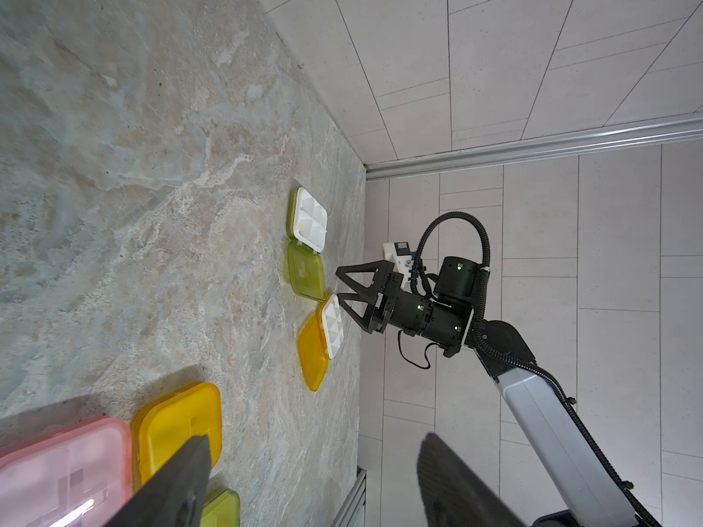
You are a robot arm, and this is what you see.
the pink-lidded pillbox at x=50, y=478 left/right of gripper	left
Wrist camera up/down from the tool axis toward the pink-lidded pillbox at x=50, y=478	down
